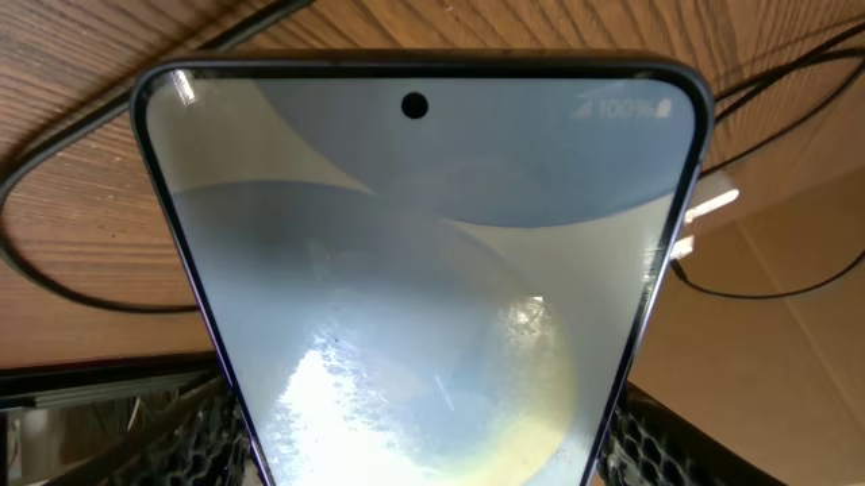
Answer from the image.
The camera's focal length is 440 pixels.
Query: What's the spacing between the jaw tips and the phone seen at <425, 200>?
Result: about 5.0 centimetres
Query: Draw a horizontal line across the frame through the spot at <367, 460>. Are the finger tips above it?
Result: yes
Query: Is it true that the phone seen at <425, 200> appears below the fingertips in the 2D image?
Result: no
